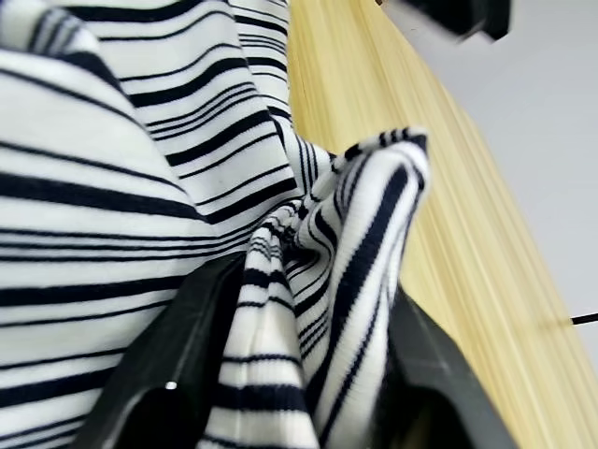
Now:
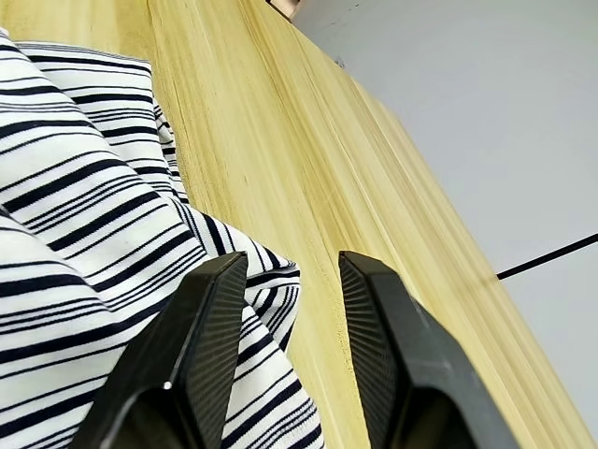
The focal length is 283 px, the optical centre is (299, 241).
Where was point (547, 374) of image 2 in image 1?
out of view
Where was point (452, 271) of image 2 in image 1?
[533, 305]
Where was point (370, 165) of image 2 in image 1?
[459, 174]
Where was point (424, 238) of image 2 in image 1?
[508, 263]
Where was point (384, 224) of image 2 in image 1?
[473, 239]
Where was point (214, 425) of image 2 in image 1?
on the gripper
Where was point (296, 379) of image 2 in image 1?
hidden
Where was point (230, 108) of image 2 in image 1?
[343, 92]
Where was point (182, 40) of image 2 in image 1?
[305, 18]
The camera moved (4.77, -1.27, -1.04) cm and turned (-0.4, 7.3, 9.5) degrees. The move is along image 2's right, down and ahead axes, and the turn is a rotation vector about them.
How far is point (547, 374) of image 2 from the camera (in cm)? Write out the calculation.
Same point in image 1: out of view, so can't triangulate
Estimated depth ≈ 57.2 cm
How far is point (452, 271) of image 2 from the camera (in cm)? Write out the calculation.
Same point in image 1: (533, 305)
Lens distortion: small
Without the rotation = (533, 305) rotated by (0.4, -7.3, -9.5) degrees = (484, 264)
Shift in x = 484 - 452 = 32 px
Pixels from centre = 484 - 299 = 185 px
Depth = (focal length × move right - pixels from centre × move ahead) / shift = (283 × 4.77 - 185 × (-1.04)) / 32 = (1349.91 - (-192.4)) / 32 = 1542.31 / 32 = 48.2 cm
